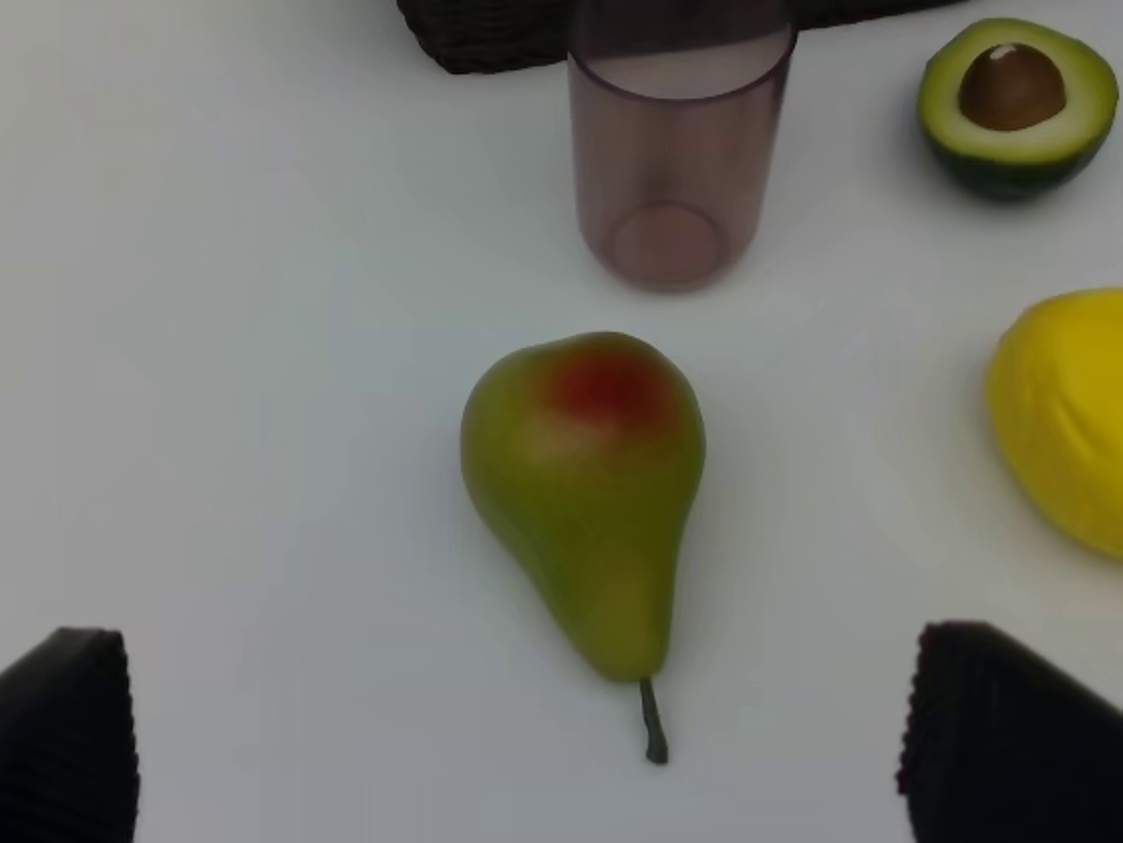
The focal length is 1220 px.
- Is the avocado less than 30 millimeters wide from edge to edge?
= no
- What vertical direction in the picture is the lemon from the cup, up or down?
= down
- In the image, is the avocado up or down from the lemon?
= up
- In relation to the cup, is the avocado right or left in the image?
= right
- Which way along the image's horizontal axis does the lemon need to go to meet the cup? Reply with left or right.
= left
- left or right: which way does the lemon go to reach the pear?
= left
